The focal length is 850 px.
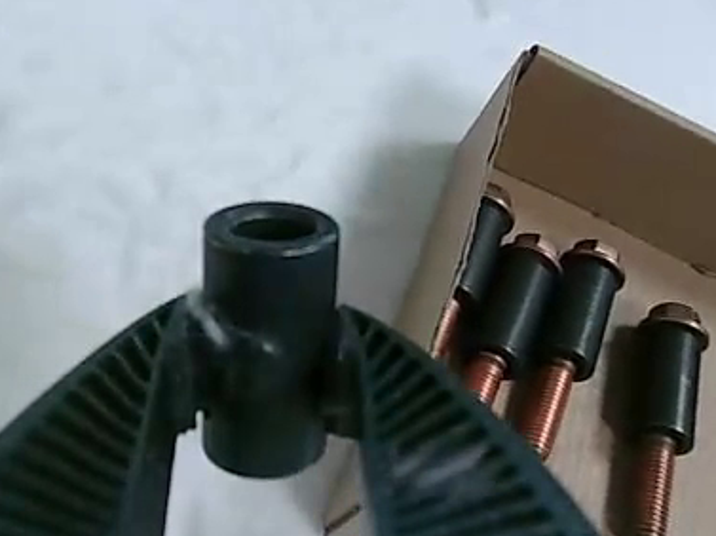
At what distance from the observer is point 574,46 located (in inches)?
13.17

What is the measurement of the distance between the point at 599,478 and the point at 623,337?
0.154 feet

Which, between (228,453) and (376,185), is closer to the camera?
(228,453)

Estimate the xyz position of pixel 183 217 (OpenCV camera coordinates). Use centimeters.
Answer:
(-5.0, -1.4, 24.1)

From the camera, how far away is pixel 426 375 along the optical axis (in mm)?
116

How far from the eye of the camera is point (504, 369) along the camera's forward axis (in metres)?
0.235

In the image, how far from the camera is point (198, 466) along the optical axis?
0.684ft

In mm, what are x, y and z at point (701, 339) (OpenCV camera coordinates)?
(97, 20, 251)

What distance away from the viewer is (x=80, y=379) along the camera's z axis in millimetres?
111

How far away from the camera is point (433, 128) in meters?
0.290

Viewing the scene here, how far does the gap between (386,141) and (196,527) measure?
0.447ft

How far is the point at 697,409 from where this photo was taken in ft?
0.861

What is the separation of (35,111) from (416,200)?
11.9 cm

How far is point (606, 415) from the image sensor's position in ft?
0.823

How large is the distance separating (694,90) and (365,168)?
155mm

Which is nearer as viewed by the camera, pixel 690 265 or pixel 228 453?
pixel 228 453
